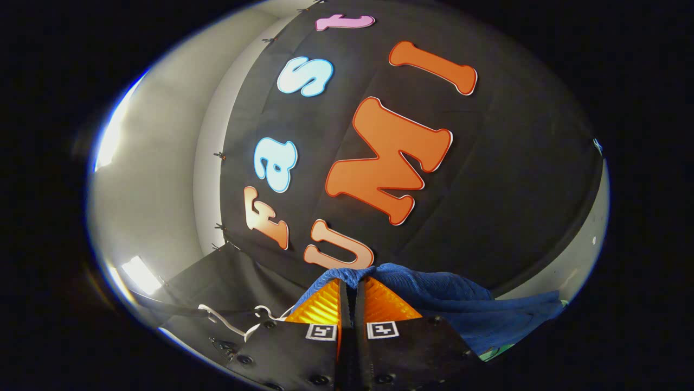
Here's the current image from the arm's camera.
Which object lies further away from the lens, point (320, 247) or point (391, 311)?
Point (320, 247).
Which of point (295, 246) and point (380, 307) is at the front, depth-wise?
Point (380, 307).
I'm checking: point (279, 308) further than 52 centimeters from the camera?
Yes.
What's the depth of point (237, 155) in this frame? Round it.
71 centimeters.
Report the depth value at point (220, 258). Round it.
84 centimeters.
